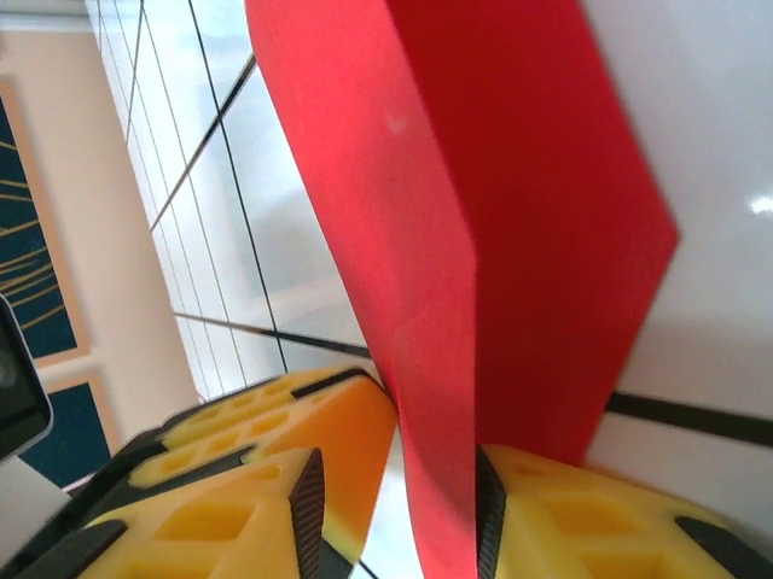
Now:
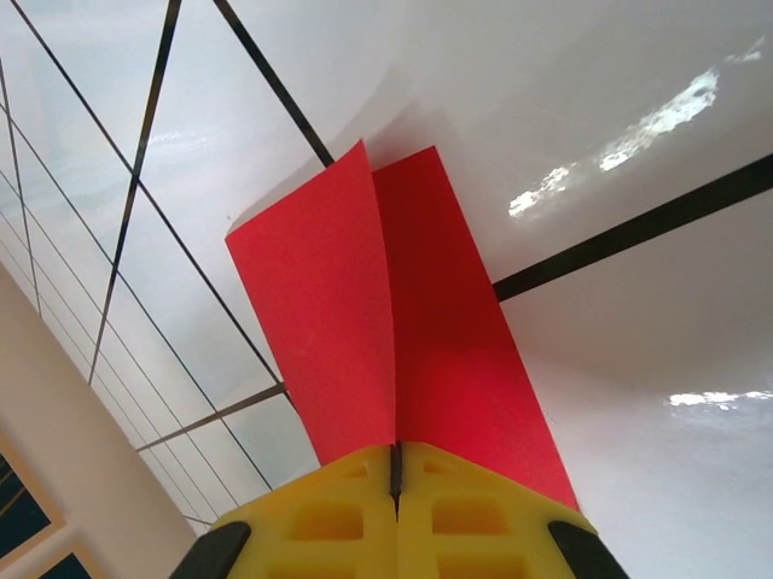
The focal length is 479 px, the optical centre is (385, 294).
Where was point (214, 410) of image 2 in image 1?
[273, 327]
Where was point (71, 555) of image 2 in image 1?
[86, 384]
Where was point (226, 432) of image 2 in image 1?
[277, 355]
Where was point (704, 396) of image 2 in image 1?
out of view
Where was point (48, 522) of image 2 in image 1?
[75, 346]
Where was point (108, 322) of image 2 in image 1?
[190, 177]
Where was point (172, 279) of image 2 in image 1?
[289, 155]
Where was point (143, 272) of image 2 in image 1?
[253, 133]
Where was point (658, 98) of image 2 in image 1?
out of view
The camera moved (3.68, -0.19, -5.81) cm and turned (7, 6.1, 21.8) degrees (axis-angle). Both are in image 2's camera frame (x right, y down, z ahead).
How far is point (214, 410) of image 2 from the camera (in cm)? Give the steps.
Match in image 1: (273, 327)
Lens distortion: small
Without the rotation = (273, 327) rotated by (-7, -6.1, -21.8) degrees = (249, 439)
Shift in x = 249 - 214 = 35 px
Pixels from centre = 249 - 385 = -136 px
Depth = (focal length · move right - pixels from centre · move ahead) / shift = (479 · 3.68 - (-136) · (-5.81)) / 35 = (1762.72 - 790.16) / 35 = 972.56 / 35 = 27.8 cm
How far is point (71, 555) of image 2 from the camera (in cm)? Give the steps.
Match in image 1: (86, 384)
Lens distortion: small
Without the rotation = (86, 384) rotated by (-7, -6.1, -21.8) degrees = (69, 584)
Shift in y = 584 - 555 = 29 px
Pixels from centre = 584 - 294 = 290 px
Depth = (focal length · move down - pixels from centre · move ahead) / shift = (479 · (-0.19) - 290 · (-5.81)) / 29 = (-91.01 - (-1684.9)) / 29 = 1593.89 / 29 = 55.0 cm
